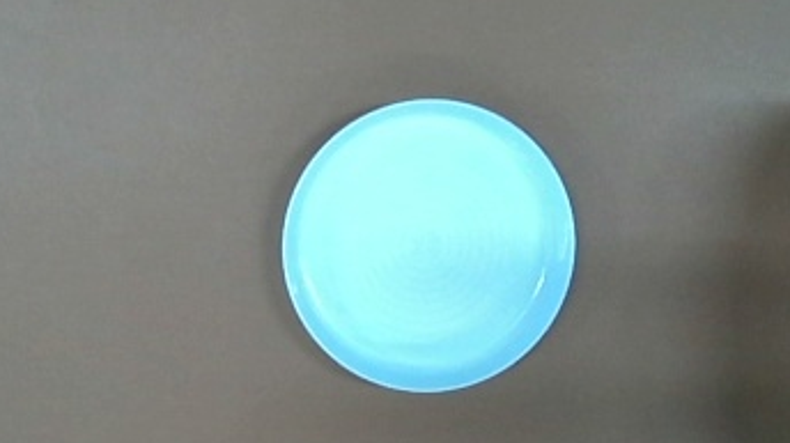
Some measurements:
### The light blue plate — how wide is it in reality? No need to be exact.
185 millimetres

